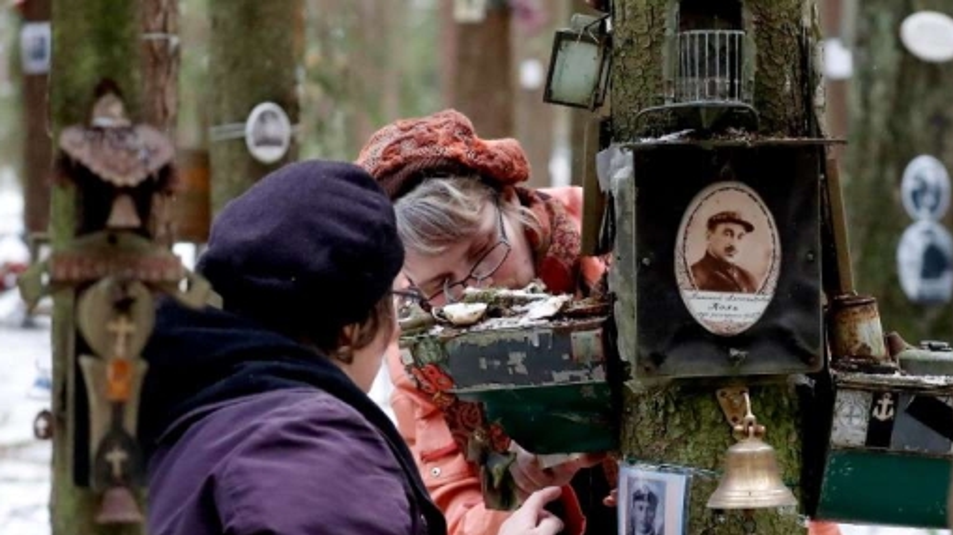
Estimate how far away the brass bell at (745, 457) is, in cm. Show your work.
Edges: (751, 416), (751, 509)
Physical span ≈ 15.8 cm
Span in pixels = 509 - 416 = 93 px
Focal length ≈ 3910 px
Distance = focal length · physical span / span in pixels = 3910 · 15.8 / 93 = 664.3 cm
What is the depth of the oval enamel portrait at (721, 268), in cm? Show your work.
Edges: (727, 181), (727, 336)
Physical span ≈ 26.9 cm
Span in pixels = 336 - 181 = 155 px
Distance = focal length · physical span / span in pixels = 3910 · 26.9 / 155 = 678.6 cm
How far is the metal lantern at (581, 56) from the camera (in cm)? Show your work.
Edges: (587, 14), (571, 107)
Physical span ≈ 17.8 cm
Span in pixels = √((587 - 571)² + (107 - 14)²) = 94 px
Distance = focal length · physical span / span in pixels = 3910 · 17.8 / 94 = 740.4 cm
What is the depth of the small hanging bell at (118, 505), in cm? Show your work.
Edges: (95, 515), (142, 515)
Physical span ≈ 5.7 cm
Span in pixels = 142 - 95 = 47 px
Distance = focal length · physical span / span in pixels = 3910 · 5.7 / 47 = 474.2 cm
